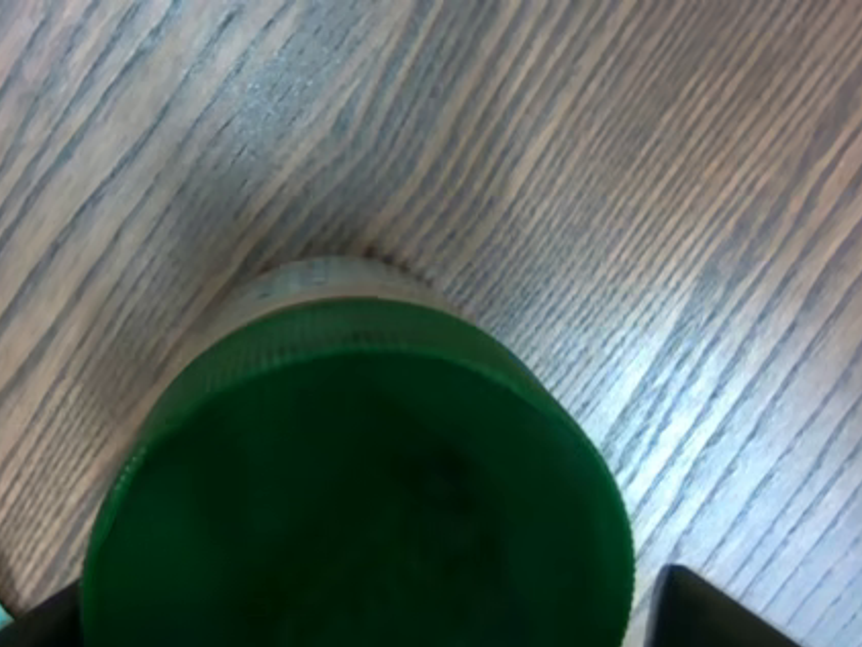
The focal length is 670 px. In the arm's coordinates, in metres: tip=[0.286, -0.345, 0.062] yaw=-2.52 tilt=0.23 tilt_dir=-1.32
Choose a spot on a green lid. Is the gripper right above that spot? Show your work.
Green lid: pixel (358, 572)
Spot straight below the gripper: (374, 604)
Error right in the image ≈ -0.003 m
Error up in the image ≈ 0.015 m
Image right, in the arm's axes = (cos(yaw), sin(yaw)) = (cos(-2.52), sin(-2.52)) = (-0.813, -0.582)
Image up, in the arm's axes = (-sin(yaw), cos(yaw)) = (0.582, -0.813)
Move = error right * image right + error up * image up = -0.003 * (-0.813, -0.582) + 0.015 * (0.582, -0.813) = (0.011, -0.010) m
Goal = tip + move = (0.286, -0.345) + (0.011, -0.010) = (0.297, -0.355) m
Length of the move = sqrt(0.011^2 + (-0.010)^2) = 0.015 m
Lined up (within 0.02 m)? 0.015 < 0.02, so yes
